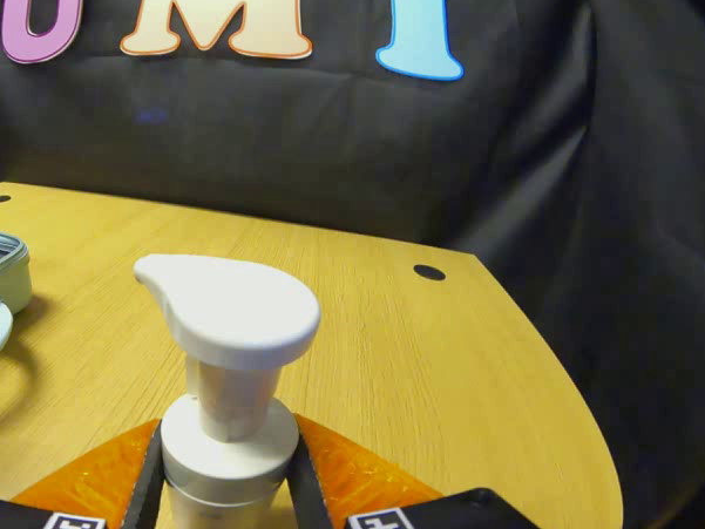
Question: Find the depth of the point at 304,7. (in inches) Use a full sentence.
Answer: The distance between the lens and the point at 304,7 is 22.4 inches.

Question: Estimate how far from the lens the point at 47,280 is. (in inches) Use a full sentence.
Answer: Along the camera's viewing axis, the point at 47,280 is 13.6 inches out.

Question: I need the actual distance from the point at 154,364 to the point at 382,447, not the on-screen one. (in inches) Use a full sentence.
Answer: Going straight from the point at 154,364 to the point at 382,447 covers 8.6 inches.

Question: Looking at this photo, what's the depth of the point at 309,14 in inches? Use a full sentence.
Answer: The point at 309,14 has a depth from the camera of 22.7 inches.

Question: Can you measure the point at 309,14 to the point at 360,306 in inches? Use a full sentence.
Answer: The Euclidean distance from the point at 309,14 to the point at 360,306 measures 24.2 inches.

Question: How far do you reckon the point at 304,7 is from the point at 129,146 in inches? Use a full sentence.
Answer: Going straight from the point at 304,7 to the point at 129,146 covers 19.1 inches.

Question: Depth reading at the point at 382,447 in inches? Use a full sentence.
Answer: Relative to the camera, the point at 382,447 sits at a depth of 10.8 inches.

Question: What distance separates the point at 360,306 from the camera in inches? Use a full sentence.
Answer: The estimated depth of the point at 360,306 from the camera is 18.9 inches.

